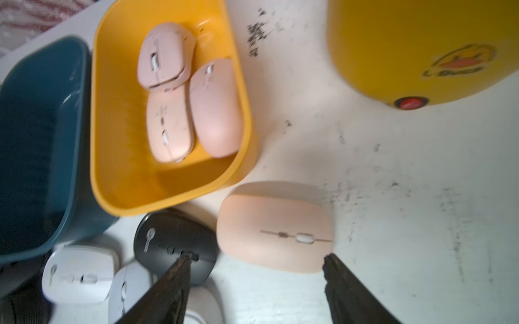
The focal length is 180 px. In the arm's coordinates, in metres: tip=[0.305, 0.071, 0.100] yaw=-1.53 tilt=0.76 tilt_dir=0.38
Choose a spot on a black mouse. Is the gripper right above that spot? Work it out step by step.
Black mouse: at (170, 234)
Going straight down, the gripper lands at: (281, 242)
Gap right in the image ≈ -0.114 m
Gap up in the image ≈ 0.001 m
Image right, in the arm's axes = (cos(yaw), sin(yaw)) = (cos(-1.53), sin(-1.53)) = (0.041, -0.999)
Image up, in the arm's axes = (-sin(yaw), cos(yaw)) = (0.999, 0.041)
Move = gap right × image right + gap up × image up = -0.114 × (0.041, -0.999) + 0.001 × (0.999, 0.041) = (-0.004, 0.114) m
Target = tip + move = (0.305, 0.071) + (-0.004, 0.114) = (0.301, 0.185) m
Distance to move = √((-0.004)² + 0.114²) = 0.114 m
Lined up (within 0.02 m)? 0.114 ≥ 0.02, so no
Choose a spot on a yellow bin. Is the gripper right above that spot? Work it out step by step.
Yellow bin: at (165, 180)
Going straight down, the gripper lands at: (281, 242)
Gap right in the image ≈ -0.145 m
Gap up in the image ≈ 0.056 m
Image right, in the arm's axes = (cos(yaw), sin(yaw)) = (cos(-1.53), sin(-1.53)) = (0.041, -0.999)
Image up, in the arm's axes = (-sin(yaw), cos(yaw)) = (0.999, 0.041)
Move = gap right × image right + gap up × image up = -0.145 × (0.041, -0.999) + 0.056 × (0.999, 0.041) = (0.050, 0.147) m
Target = tip + move = (0.305, 0.071) + (0.050, 0.147) = (0.355, 0.218) m
Distance to move = √(0.050² + 0.147²) = 0.155 m
Lined up (within 0.02 m)? 0.155 ≥ 0.02, so no
